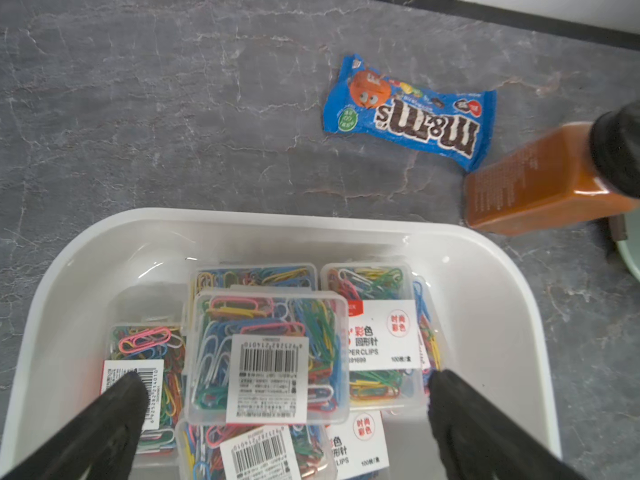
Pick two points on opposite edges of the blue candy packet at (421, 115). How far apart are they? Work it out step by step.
Actual size ≈ 13.0 cm
Edges: (330, 92), (491, 133)
Apparent size = sqrt((491 - 330)^2 + (133 - 92)^2) = 166 px
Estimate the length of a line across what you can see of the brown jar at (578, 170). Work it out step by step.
Actual size ≈ 5.3 cm
Edges: (564, 125), (594, 218)
Apparent size = sqrt((594 - 564)^2 + (218 - 125)^2) = 98 px
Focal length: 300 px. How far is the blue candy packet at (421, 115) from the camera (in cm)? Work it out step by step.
Distance = focal length * actual size / apparent size = 300 * 13.0 / 166 = 23.5 cm
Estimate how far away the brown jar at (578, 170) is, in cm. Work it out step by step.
Distance = focal length * actual size / apparent size = 300 * 5.3 / 98 = 16.2 cm
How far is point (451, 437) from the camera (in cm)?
8.2
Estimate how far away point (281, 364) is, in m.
0.126
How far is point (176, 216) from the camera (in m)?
0.147
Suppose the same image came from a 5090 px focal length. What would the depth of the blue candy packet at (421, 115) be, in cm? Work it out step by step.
Distance = focal length * actual size / apparent size = 5090 * 13.0 / 166 = 398.6 cm
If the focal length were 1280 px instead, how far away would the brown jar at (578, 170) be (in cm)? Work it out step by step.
Distance = focal length * actual size / apparent size = 1280 * 5.3 / 98 = 69.2 cm
